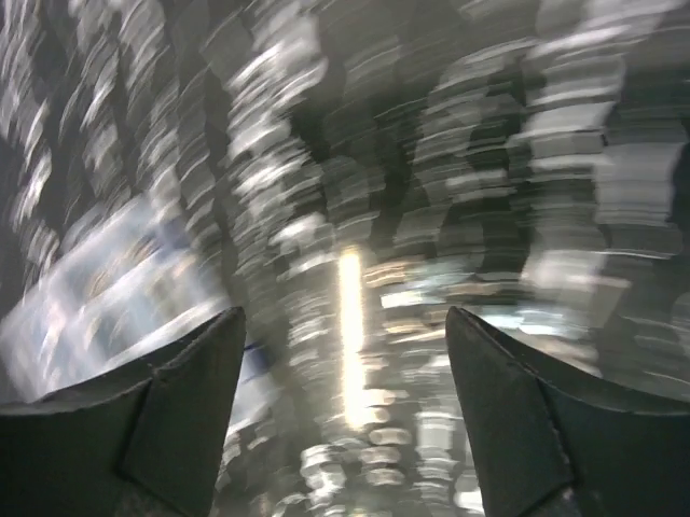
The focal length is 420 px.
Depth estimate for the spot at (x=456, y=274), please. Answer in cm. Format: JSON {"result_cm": 30.0}
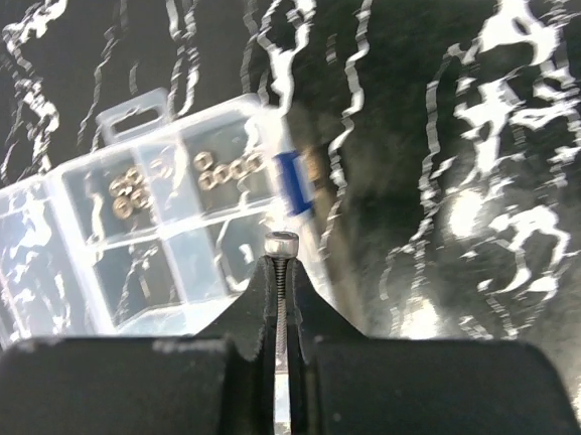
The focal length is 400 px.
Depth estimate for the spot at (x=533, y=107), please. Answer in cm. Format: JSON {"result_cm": 16.4}
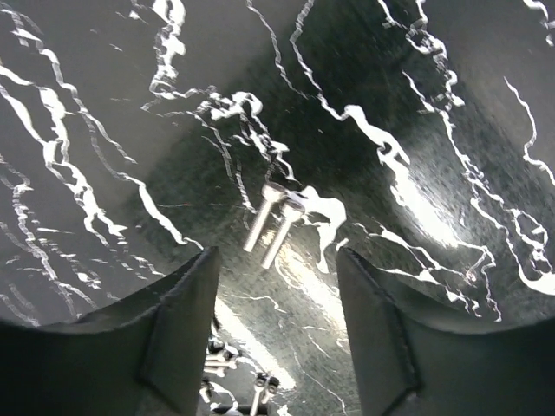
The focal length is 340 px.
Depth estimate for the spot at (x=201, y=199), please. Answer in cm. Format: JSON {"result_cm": 22.3}
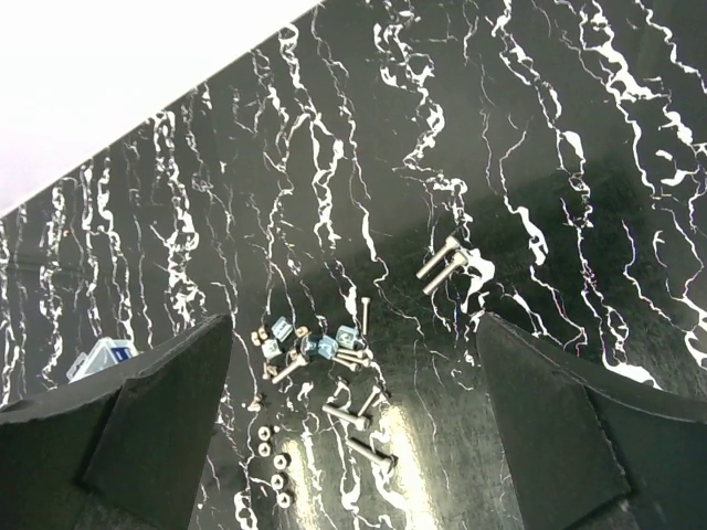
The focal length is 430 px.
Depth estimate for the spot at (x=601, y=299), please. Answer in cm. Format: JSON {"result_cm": 33.4}
